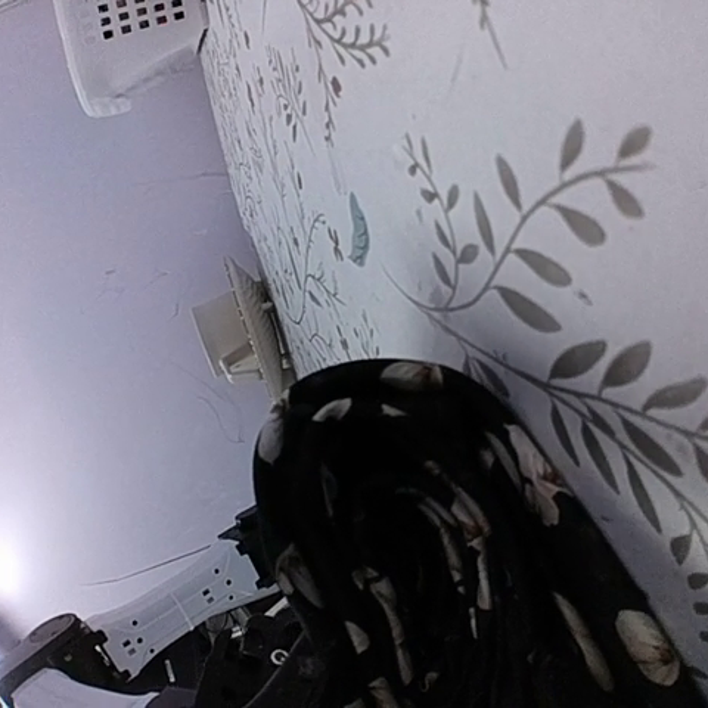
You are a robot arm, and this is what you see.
Relative to the gripper, the white basket @ (123, 44) is on the left.
Viewed through the wrist-mounted camera, the white basket @ (123, 44) is displaced vertically from the gripper's boresight by 0.170 m up.
Looking down the gripper's axis, the fingertips are behind the white basket @ (123, 44) by 0.275 m.
